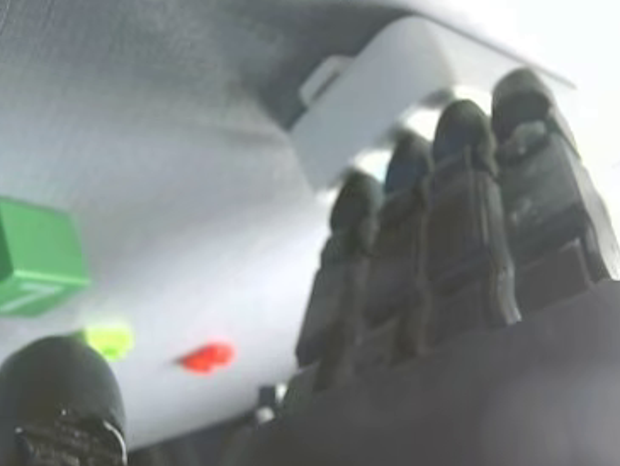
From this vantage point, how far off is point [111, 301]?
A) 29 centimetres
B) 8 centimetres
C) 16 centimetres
A
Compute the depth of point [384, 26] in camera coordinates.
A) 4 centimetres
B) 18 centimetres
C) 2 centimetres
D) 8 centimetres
B
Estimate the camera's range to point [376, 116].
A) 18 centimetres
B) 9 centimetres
A
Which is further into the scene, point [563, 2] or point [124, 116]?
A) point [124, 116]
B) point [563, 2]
B
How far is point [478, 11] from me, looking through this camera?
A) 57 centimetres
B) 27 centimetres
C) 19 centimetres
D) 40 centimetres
C
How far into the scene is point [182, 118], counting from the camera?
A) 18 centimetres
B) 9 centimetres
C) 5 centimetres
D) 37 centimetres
A
